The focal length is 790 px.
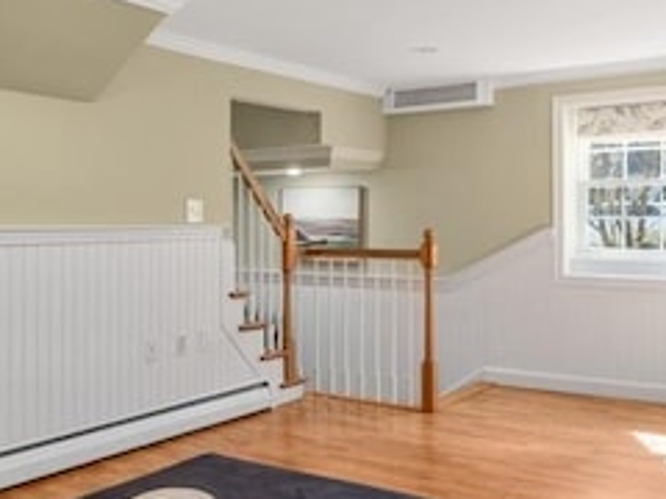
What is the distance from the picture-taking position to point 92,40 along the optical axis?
11.8 ft

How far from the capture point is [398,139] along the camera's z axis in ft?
21.6

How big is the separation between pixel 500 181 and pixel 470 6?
2.26 meters

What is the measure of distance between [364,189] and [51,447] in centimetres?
374

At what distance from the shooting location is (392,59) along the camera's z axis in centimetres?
530

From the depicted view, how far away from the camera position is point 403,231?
6.61 meters

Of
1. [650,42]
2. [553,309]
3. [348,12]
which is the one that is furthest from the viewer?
[553,309]

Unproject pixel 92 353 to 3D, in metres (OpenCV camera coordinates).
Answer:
(-1.25, 0.53, 3.99)

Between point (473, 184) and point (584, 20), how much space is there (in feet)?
6.75

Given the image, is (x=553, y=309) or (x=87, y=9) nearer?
(x=87, y=9)

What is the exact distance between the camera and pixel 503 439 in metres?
4.45

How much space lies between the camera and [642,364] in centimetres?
549

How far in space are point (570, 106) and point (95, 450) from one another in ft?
13.2

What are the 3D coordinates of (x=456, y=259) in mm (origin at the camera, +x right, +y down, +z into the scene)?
(959, 69, 6309)

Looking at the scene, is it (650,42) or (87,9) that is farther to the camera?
(650,42)

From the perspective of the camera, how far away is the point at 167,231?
4430mm

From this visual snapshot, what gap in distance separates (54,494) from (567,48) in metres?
3.89

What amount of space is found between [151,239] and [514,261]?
288 centimetres

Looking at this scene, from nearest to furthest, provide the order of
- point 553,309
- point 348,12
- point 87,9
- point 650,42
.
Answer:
point 87,9, point 348,12, point 650,42, point 553,309

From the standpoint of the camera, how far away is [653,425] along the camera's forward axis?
4.80m

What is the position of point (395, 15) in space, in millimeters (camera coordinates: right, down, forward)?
(320, -1247, 4156)

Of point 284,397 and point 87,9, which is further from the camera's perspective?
point 284,397

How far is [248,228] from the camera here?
5.73m
